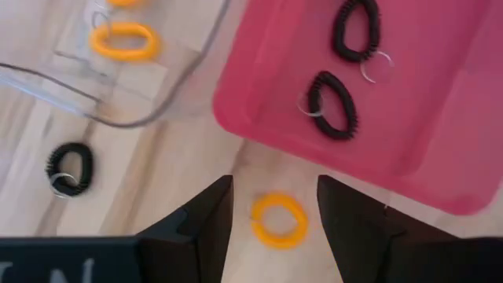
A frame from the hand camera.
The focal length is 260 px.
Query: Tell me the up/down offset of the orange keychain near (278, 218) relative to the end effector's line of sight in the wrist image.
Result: down 9.0 cm
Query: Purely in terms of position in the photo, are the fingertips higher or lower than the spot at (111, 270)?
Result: higher
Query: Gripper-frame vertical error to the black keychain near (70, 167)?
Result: down 5.2 cm
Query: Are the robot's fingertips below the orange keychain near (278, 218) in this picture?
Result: no
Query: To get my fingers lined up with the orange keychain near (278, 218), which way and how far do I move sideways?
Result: right 1.3 cm
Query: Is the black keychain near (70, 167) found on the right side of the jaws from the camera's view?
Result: no
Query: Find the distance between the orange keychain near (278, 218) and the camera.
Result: 23.5 cm
